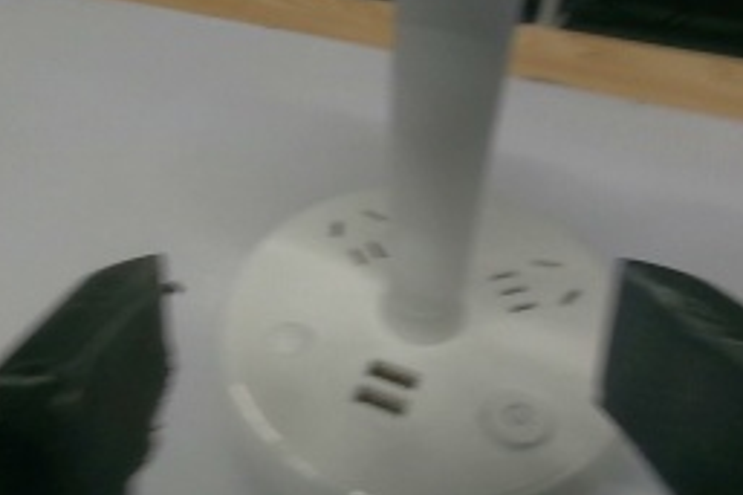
- What's the actual width across the round button located at (516, 424)?
- 17 millimeters
